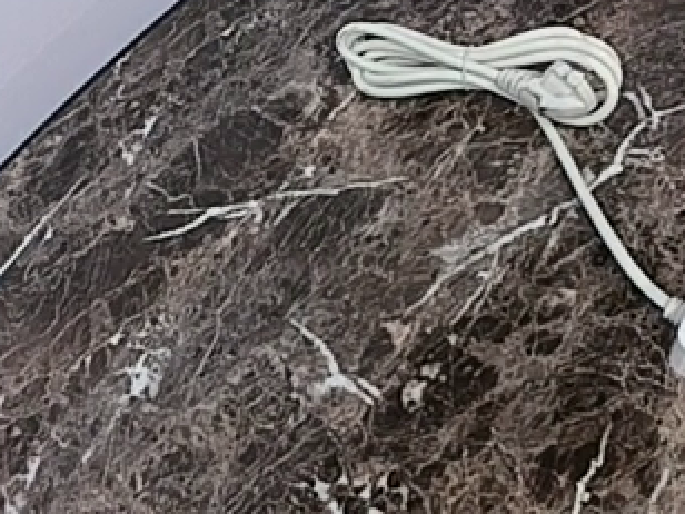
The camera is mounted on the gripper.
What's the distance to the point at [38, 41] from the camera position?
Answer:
I'd estimate 55.8 centimeters.
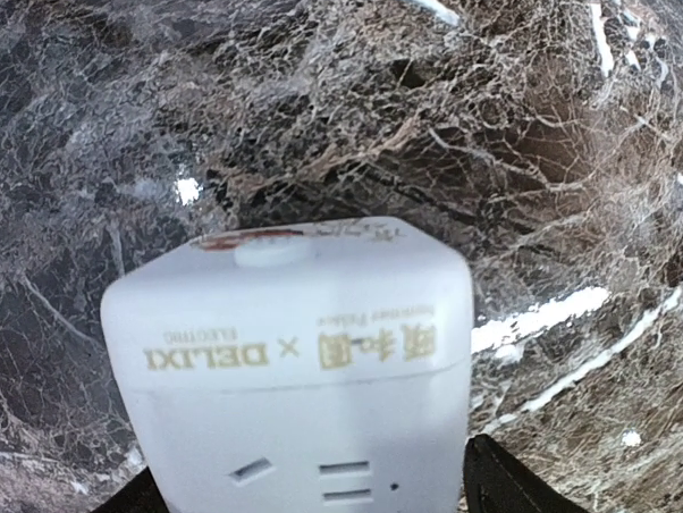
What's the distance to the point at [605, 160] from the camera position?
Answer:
I'd estimate 10.2 centimeters.
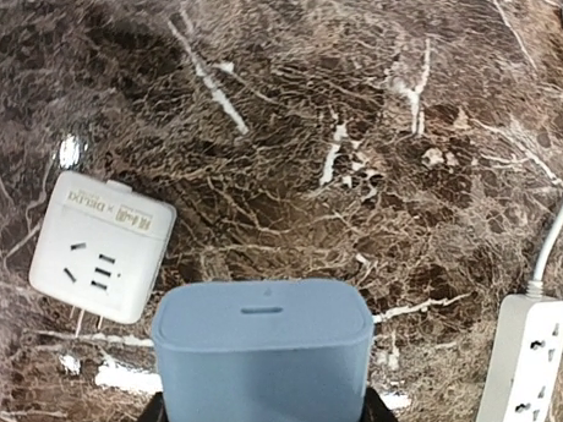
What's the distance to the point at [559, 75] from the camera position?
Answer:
I'd estimate 28.9 centimeters.
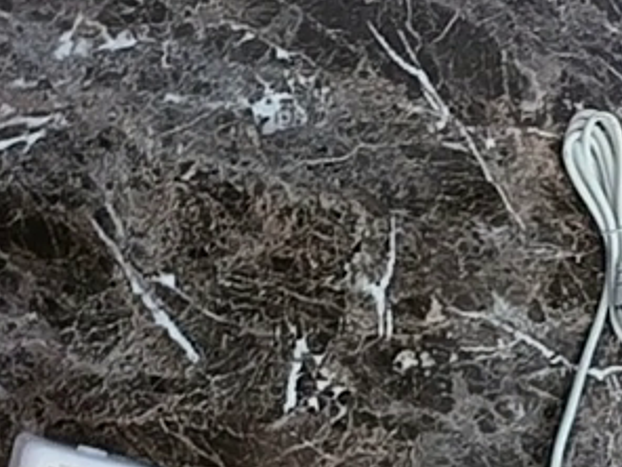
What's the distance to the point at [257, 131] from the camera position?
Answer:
I'd estimate 38.6 centimeters.
